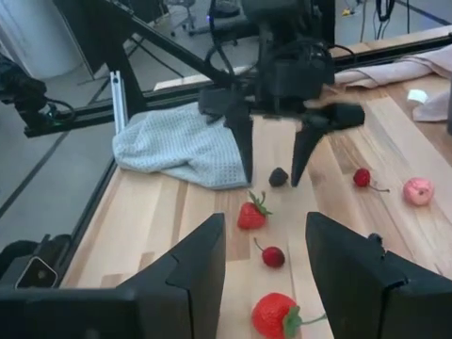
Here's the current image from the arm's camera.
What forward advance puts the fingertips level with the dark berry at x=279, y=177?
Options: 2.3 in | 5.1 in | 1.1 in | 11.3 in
11.3 in
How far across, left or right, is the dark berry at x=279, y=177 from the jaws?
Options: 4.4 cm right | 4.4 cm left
4.4 cm right
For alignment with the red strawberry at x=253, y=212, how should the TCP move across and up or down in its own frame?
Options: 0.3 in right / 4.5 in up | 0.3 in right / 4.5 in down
0.3 in right / 4.5 in down
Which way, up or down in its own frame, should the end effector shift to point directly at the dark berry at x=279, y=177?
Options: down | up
down
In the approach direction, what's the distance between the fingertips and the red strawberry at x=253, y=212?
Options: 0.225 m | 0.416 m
0.225 m
